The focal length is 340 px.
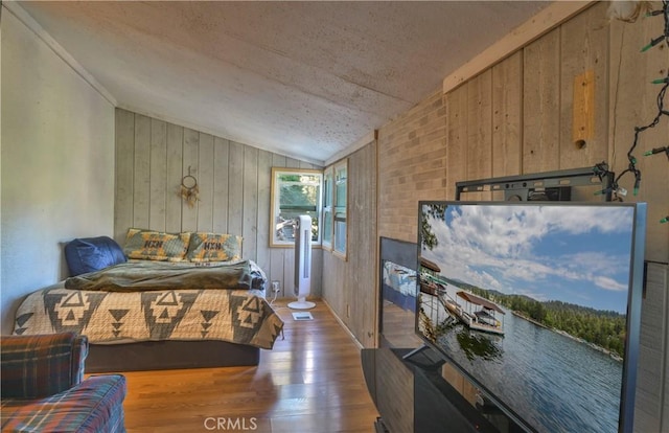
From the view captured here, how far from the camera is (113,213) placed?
450cm

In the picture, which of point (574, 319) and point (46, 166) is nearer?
point (574, 319)

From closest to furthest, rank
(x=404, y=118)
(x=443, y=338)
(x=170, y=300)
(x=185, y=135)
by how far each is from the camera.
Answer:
1. (x=443, y=338)
2. (x=404, y=118)
3. (x=170, y=300)
4. (x=185, y=135)

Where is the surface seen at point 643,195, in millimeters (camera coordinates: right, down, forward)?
(756, -52, 843)

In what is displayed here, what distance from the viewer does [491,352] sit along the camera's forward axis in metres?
1.02

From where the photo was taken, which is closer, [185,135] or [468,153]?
[468,153]

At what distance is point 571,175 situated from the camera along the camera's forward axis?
946 mm

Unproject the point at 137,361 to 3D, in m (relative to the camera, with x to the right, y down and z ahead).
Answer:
(-1.57, 1.16, 2.75)

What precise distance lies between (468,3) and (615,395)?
1212 mm

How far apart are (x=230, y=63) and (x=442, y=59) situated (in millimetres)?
1415

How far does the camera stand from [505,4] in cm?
117

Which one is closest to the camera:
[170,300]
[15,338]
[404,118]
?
[15,338]

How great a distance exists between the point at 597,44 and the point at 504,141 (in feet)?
1.45

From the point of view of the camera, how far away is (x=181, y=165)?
4.78 metres

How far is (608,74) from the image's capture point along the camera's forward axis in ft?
3.12

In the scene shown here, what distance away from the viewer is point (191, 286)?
2914mm

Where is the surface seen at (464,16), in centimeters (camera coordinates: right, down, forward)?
(48, -74, 127)

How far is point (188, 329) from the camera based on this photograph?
278 cm

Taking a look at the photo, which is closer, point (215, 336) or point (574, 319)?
point (574, 319)

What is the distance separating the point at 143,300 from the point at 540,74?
9.68 ft

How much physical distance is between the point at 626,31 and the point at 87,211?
4.46 meters

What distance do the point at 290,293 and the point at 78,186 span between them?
2932 millimetres

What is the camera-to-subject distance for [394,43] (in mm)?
1553
